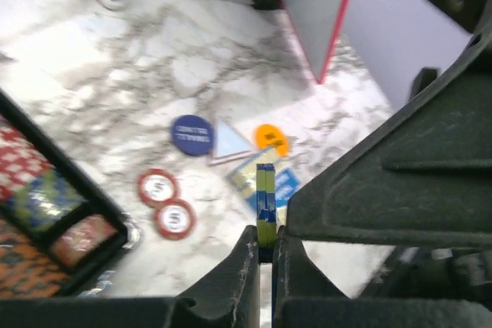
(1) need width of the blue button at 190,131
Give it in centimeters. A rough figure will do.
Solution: 4 centimeters
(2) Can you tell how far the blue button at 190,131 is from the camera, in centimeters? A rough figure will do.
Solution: 38 centimeters
